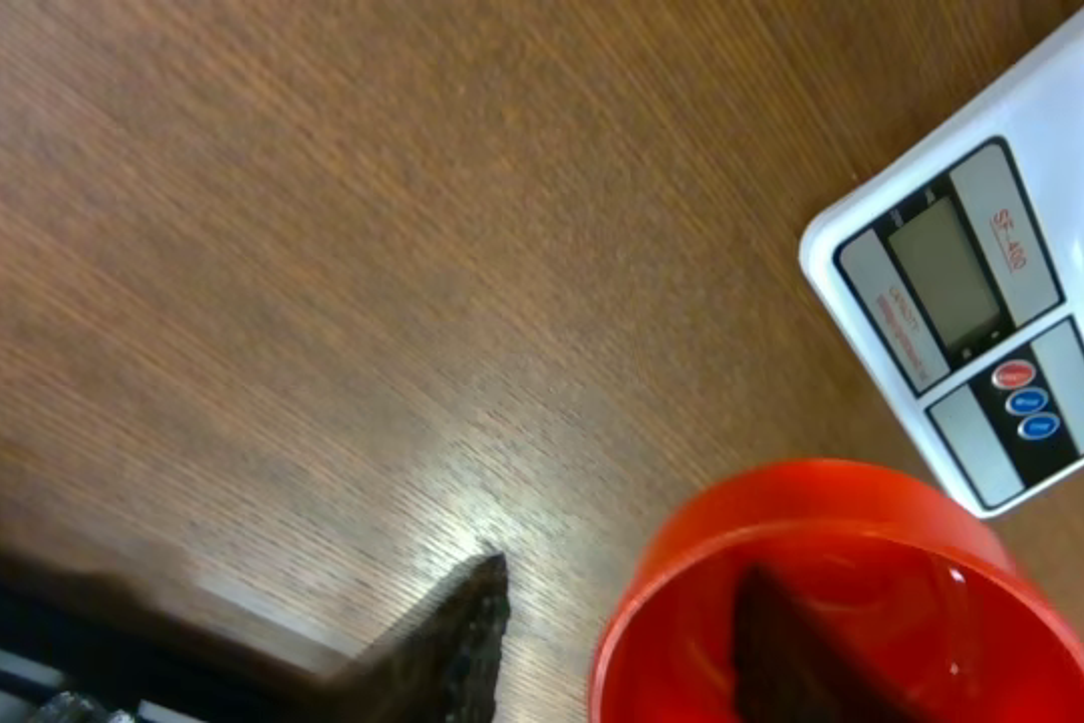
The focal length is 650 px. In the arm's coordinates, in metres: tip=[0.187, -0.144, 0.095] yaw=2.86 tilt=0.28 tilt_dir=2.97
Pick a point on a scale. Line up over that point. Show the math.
Scale: at (1038, 270)
Spot straight below the gripper: (526, 329)
Error right in the image ≈ 0.157 m
Error up in the image ≈ 0.015 m
Image right, in the arm's axes = (cos(yaw), sin(yaw)) = (cos(2.86), sin(2.86)) = (-0.961, 0.278)
Image up, in the arm's axes = (-sin(yaw), cos(yaw)) = (-0.278, -0.961)
Move = error right × image right + error up × image up = 0.157 × (-0.961, 0.278) + 0.015 × (-0.278, -0.961) = (-0.155, 0.029) m
Goal = tip + move = (0.187, -0.144) + (-0.155, 0.029) = (0.032, -0.115) m
Length of the move = √((-0.155)² + 0.029²) = 0.158 m
Lined up to begin with (within 0.02 m)? 0.158 ≥ 0.02, so no
